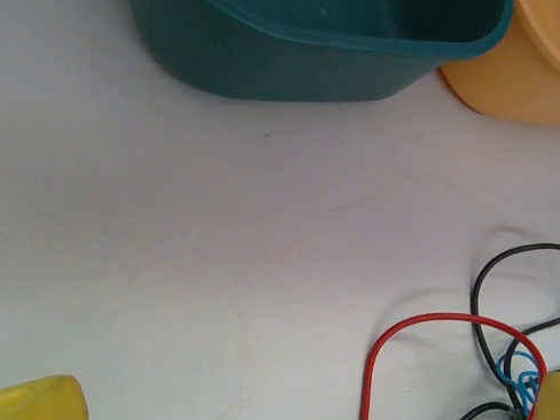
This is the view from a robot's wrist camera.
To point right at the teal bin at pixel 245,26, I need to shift 1.9 centimetres to the left and 6.9 centimetres up.
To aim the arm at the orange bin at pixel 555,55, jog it 11.2 centimetres to the right and 5.6 centimetres up.
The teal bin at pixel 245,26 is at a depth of 13.1 centimetres.
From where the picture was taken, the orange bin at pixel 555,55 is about 20.2 centimetres away.
